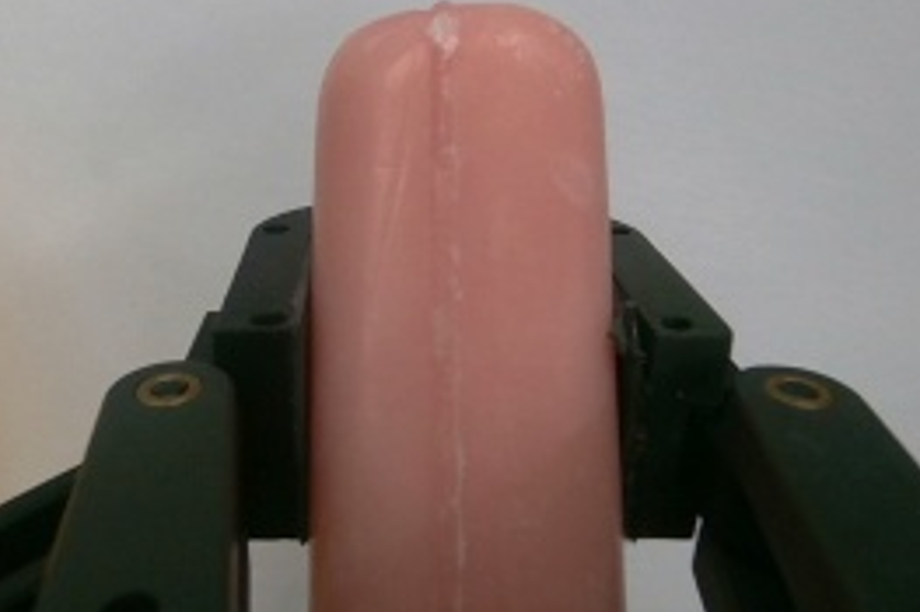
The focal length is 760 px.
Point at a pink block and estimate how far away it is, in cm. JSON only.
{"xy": [466, 547], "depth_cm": 7.5}
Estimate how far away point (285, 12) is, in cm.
22.5
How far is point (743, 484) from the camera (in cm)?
7.1
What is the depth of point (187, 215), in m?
0.201
